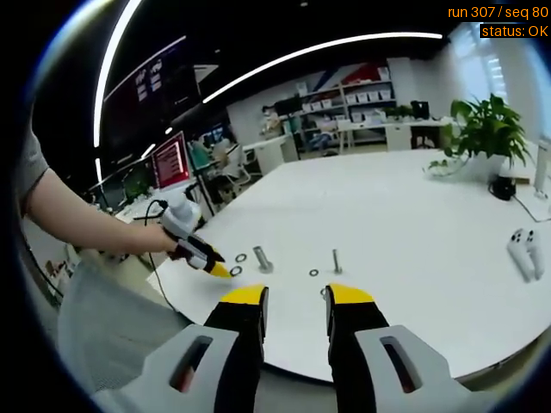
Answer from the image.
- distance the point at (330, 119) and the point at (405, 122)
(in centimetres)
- 292 cm
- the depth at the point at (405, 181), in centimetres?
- 60 cm
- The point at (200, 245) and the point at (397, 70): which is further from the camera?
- the point at (397, 70)
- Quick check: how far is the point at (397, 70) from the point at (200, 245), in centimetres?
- 580 cm
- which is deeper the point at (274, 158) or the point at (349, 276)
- the point at (274, 158)
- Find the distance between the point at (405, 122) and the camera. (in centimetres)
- 245 cm
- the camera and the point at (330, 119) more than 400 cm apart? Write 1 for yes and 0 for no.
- 1
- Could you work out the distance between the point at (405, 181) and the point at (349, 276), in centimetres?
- 50 cm
